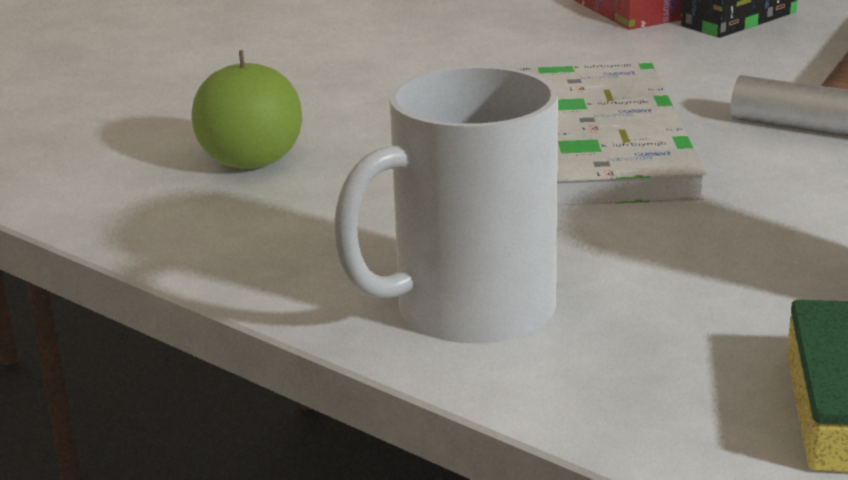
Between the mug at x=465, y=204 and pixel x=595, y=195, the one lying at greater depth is pixel x=595, y=195.
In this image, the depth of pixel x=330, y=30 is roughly 1.059 m.
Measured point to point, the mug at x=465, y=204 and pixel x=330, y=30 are 0.467 m apart.
